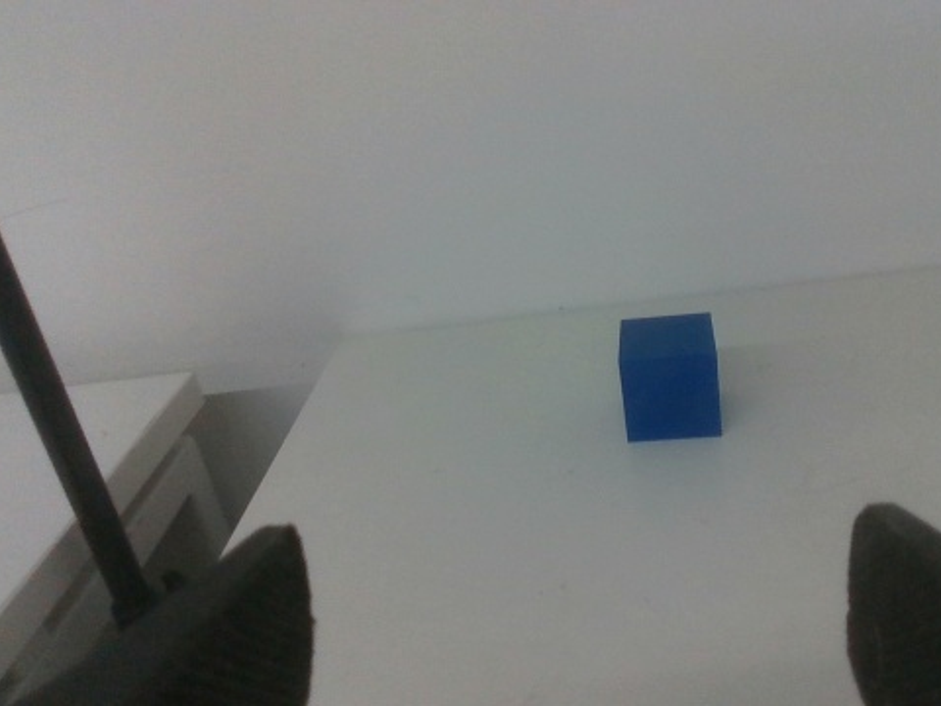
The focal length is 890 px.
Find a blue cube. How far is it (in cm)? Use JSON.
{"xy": [671, 377], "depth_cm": 45.6}
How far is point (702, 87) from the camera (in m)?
0.586
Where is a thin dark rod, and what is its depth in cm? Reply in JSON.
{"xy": [30, 336], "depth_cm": 42.1}
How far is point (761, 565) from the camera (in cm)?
38.0
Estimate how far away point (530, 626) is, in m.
0.369
